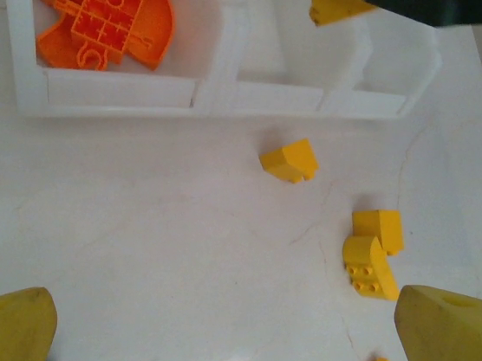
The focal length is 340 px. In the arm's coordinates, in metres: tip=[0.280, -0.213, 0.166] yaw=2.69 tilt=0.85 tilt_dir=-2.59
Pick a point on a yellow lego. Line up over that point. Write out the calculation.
Yellow lego: at (292, 163)
Where the gripper would land: (106, 281)
Error right in the picture ≈ 0.130 m
Error up in the picture ≈ 0.087 m
Picture right, in the arm's axes = (cos(yaw), sin(yaw)) = (cos(2.69), sin(2.69)) = (-0.900, 0.436)
Picture up, in the arm's axes = (-sin(yaw), cos(yaw)) = (-0.436, -0.900)
Move = error right * picture right + error up * picture up = 0.130 * (-0.900, 0.436) + 0.087 * (-0.436, -0.900) = (-0.155, -0.022) m
Goal = tip + move = (0.280, -0.213) + (-0.155, -0.022) = (0.125, -0.235) m
Length of the move = sqrt((-0.155)^2 + (-0.022)^2) = 0.157 m
Lined up before moving (within 0.02 m)? 0.157 >= 0.02, so no
